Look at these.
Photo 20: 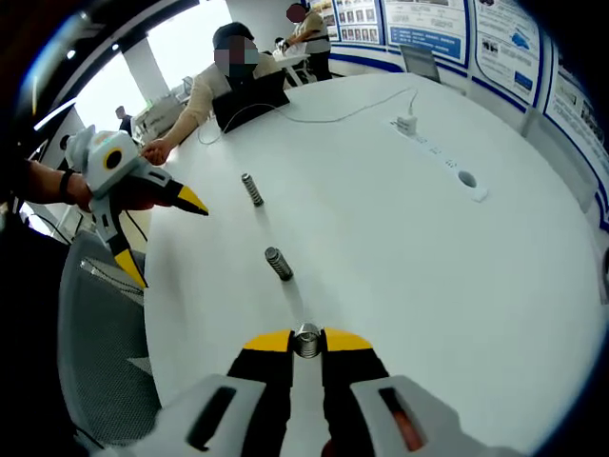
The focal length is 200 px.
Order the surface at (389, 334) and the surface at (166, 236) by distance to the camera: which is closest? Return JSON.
{"value": "surface at (389, 334)"}

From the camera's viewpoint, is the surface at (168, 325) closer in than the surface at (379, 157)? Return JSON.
{"value": true}

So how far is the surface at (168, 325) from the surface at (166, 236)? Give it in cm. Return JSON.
{"value_cm": 16.7}

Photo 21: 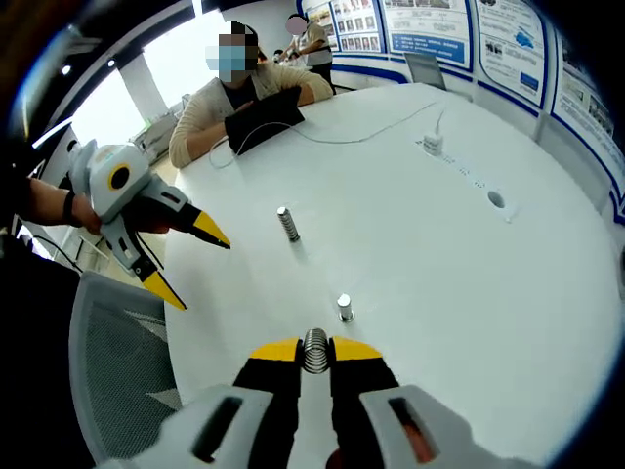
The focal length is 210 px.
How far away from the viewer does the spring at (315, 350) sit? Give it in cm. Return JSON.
{"value_cm": 9.7}

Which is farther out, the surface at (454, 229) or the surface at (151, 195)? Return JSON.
{"value": "surface at (454, 229)"}

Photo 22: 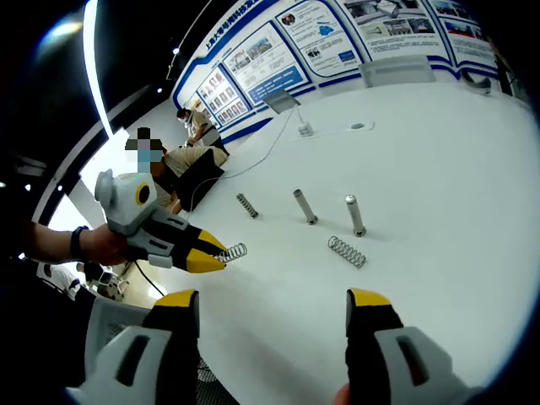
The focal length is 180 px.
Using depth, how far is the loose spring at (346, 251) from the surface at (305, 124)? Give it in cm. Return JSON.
{"value_cm": 43.6}

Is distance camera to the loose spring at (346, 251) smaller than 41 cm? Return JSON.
{"value": true}

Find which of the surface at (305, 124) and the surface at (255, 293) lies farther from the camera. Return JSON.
{"value": "surface at (305, 124)"}

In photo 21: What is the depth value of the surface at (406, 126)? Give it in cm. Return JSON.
{"value_cm": 43.1}

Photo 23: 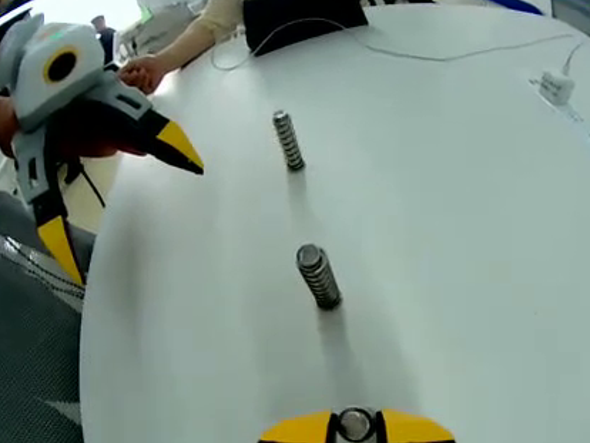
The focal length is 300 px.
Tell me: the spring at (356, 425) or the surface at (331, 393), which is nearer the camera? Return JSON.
{"value": "spring at (356, 425)"}

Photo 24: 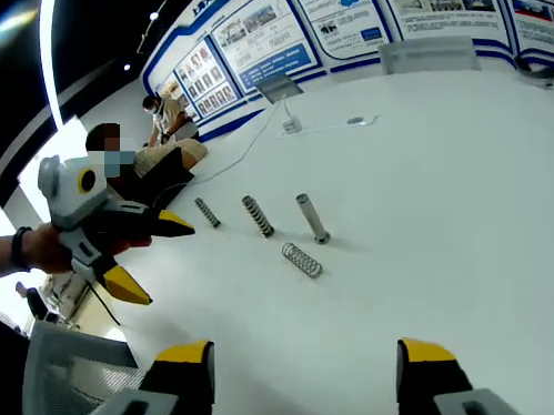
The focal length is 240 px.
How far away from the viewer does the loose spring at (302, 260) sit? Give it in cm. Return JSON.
{"value_cm": 22.1}

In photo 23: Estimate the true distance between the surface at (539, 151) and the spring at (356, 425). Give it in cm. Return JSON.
{"value_cm": 28.3}

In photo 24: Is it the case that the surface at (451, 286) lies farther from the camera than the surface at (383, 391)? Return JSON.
{"value": true}

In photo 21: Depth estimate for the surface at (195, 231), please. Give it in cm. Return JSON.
{"value_cm": 18.8}

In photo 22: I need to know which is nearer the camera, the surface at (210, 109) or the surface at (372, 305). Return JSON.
{"value": "surface at (372, 305)"}

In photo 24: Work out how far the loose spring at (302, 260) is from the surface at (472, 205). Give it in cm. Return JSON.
{"value_cm": 18.3}

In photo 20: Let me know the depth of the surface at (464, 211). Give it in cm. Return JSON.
{"value_cm": 23.0}

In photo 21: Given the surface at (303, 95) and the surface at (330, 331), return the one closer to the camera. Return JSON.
{"value": "surface at (330, 331)"}

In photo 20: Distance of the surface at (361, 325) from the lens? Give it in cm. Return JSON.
{"value_cm": 18.5}

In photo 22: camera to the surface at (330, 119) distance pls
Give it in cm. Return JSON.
{"value_cm": 55.2}

